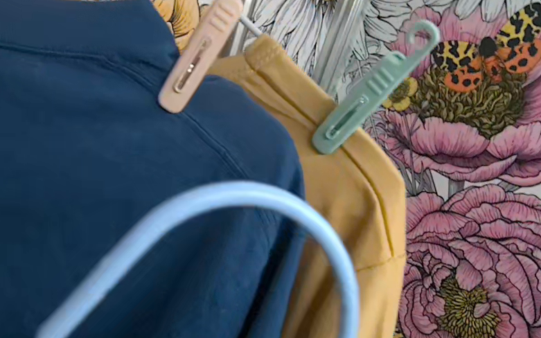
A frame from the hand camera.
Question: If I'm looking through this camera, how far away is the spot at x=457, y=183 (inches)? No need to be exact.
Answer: 29 inches.

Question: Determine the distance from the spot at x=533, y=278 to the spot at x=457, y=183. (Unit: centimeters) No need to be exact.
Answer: 16 centimeters.

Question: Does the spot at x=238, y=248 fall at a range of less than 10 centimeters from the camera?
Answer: Nope.

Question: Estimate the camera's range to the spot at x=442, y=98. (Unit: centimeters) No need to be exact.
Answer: 76 centimeters.

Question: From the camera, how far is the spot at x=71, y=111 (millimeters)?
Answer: 221 millimeters.

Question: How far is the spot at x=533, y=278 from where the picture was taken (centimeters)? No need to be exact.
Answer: 68 centimeters.

